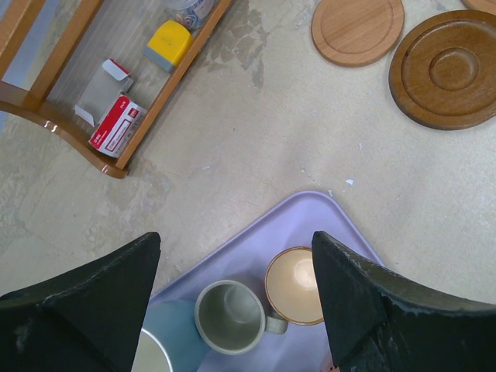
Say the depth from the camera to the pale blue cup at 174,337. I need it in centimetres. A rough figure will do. About 25 centimetres.
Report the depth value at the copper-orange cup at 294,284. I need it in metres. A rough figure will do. About 0.29 metres.
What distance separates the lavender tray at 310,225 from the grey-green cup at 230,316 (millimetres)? About 127 millimetres.
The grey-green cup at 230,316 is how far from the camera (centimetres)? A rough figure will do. About 31 centimetres.
